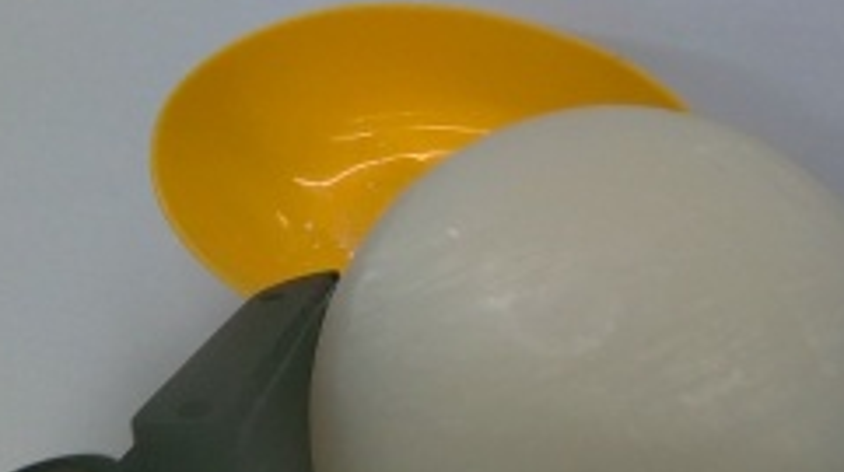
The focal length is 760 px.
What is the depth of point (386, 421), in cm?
7.1
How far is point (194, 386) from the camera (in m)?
0.071
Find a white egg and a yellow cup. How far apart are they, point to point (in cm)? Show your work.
White egg: pixel (621, 375), depth: about 6.6 cm
Yellow cup: pixel (327, 110), depth: about 18.1 cm
Gap across the image: about 7.5 cm
Depth gap = 18.1 - 6.6 = 11.5 cm
Total distance = sqrt(gap across the image^2 + depth gap^2) = sqrt(7.5^2 + 11.5^2) = 13.7 cm
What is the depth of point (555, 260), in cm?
7.0
